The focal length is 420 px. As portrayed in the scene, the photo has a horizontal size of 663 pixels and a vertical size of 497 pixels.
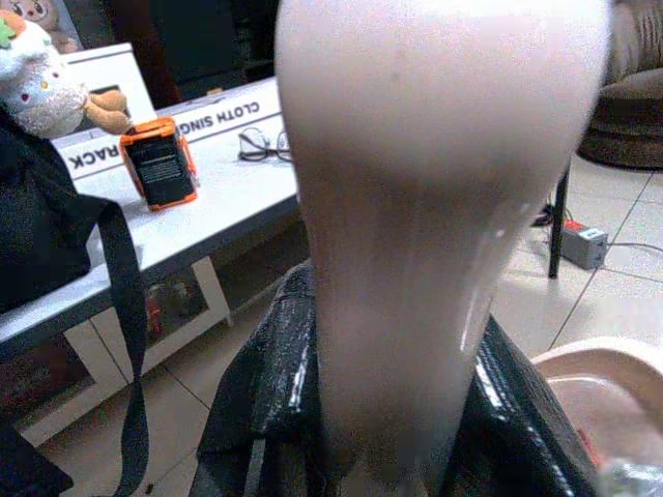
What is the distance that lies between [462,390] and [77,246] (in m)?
0.391

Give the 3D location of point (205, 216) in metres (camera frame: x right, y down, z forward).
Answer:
(-0.138, -0.035, 0.453)

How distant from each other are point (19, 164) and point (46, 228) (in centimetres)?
5.3

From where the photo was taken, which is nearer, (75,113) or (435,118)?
(435,118)

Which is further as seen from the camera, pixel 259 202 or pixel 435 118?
pixel 259 202

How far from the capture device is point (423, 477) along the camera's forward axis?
2.37 inches

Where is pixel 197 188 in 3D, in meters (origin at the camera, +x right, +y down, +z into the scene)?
(-0.174, -0.077, 0.538)

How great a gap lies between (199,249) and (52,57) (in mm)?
196

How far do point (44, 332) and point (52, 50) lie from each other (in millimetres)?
230

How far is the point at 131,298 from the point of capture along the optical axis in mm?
348

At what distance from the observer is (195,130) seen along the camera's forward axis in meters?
0.784

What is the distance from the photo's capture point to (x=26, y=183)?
1.091ft

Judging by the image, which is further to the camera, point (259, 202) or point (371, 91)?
point (259, 202)

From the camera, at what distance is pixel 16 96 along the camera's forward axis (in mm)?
326

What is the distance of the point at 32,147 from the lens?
1.141 ft

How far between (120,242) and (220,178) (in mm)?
232

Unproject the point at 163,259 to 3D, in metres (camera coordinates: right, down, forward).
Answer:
(-0.154, 0.009, 0.380)

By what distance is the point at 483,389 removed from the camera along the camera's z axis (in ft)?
0.184

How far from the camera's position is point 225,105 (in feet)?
2.652

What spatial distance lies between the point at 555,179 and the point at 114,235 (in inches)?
14.25

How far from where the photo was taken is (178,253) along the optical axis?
1.278 feet
